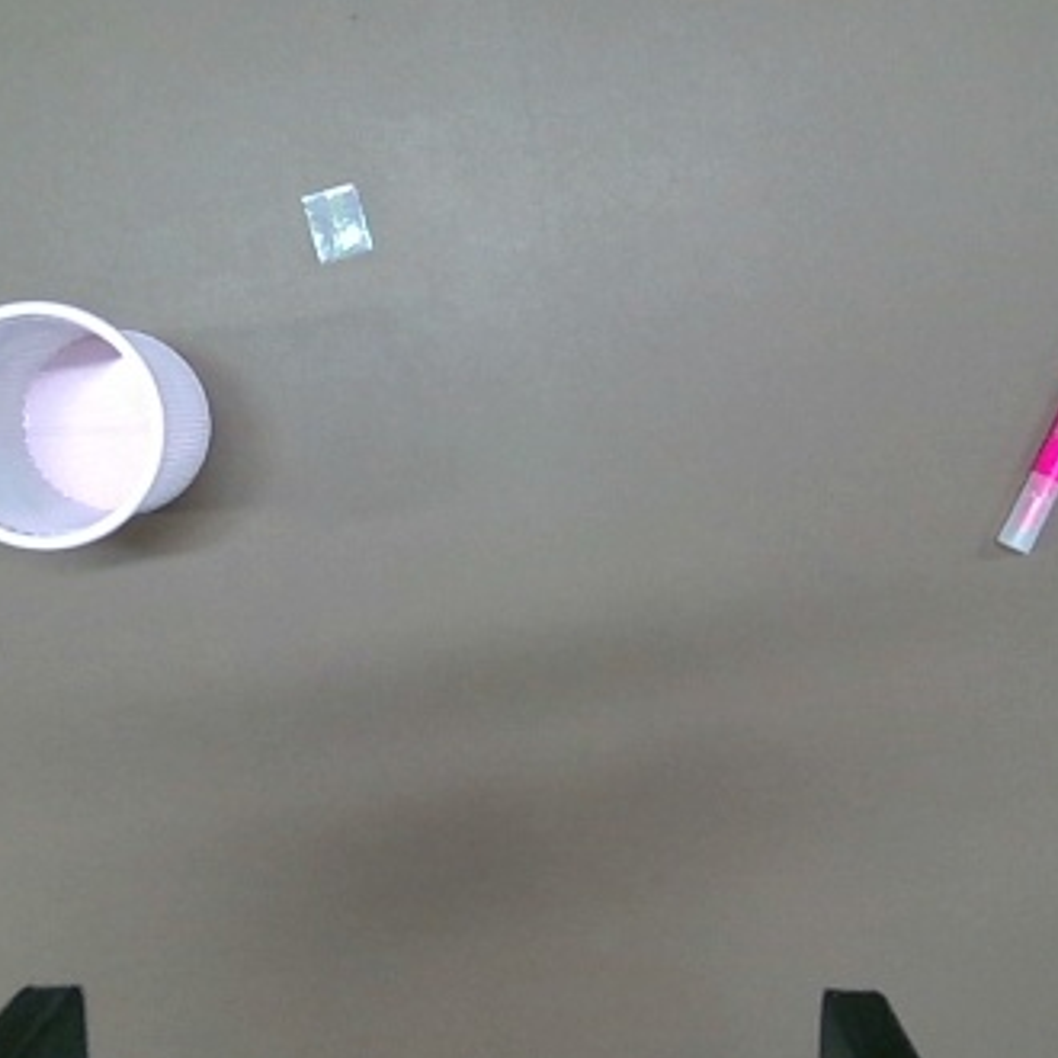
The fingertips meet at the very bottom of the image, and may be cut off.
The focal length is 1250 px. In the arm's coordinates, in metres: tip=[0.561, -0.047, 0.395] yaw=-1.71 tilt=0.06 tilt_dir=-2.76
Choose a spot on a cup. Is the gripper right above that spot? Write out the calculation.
Cup: at (59, 421)
Going straight down, the gripper lands at: (486, 563)
Error right in the picture ≈ -0.183 m
Error up in the picture ≈ 0.067 m
Picture right, in the arm's axes = (cos(yaw), sin(yaw)) = (cos(-1.71), sin(-1.71)) = (-0.139, -0.990)
Picture up, in the arm's axes = (-sin(yaw), cos(yaw)) = (0.990, -0.139)
Move = error right · picture right + error up · picture up = -0.183 · (-0.139, -0.990) + 0.067 · (0.990, -0.139) = (0.092, 0.172) m
New position = tip + move = (0.561, -0.047) + (0.092, 0.172) = (0.653, 0.125) m
Distance to move = √(0.092² + 0.172²) = 0.195 m
Lined up (within 0.02 m)? 0.195 ≥ 0.02, so no
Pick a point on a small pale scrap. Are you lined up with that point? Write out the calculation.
Small pale scrap: at (338, 216)
Going straight down, the gripper lands at: (486, 563)
Error right in the picture ≈ -0.060 m
Error up in the picture ≈ 0.153 m
Picture right, in the arm's axes = (cos(yaw), sin(yaw)) = (cos(-1.71), sin(-1.71)) = (-0.139, -0.990)
Picture up, in the arm's axes = (-sin(yaw), cos(yaw)) = (0.990, -0.139)
Move = error right · picture right + error up · picture up = -0.060 · (-0.139, -0.990) + 0.153 · (0.990, -0.139) = (0.160, 0.038) m
New position = tip + move = (0.561, -0.047) + (0.160, 0.038) = (0.721, -0.009) m
Distance to move = √(0.160² + 0.038²) = 0.164 m
Lined up (within 0.02 m)? 0.164 ≥ 0.02, so no
